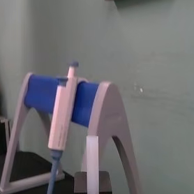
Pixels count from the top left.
Q: Distance of pixel x=14, y=15 from the lens?
[a] 152 centimeters [b] 88 centimeters [c] 458 centimeters [d] 264 centimeters
A: a
Q: Compare the depth of pixel x=119, y=160 and pixel x=15, y=106. Which is farther?
[a] pixel x=119, y=160 [b] pixel x=15, y=106
A: b
Q: How far off is pixel x=79, y=35 from whoever took this picture?
[a] 27 centimeters [b] 14 centimeters [c] 105 centimeters [d] 54 centimeters
A: c
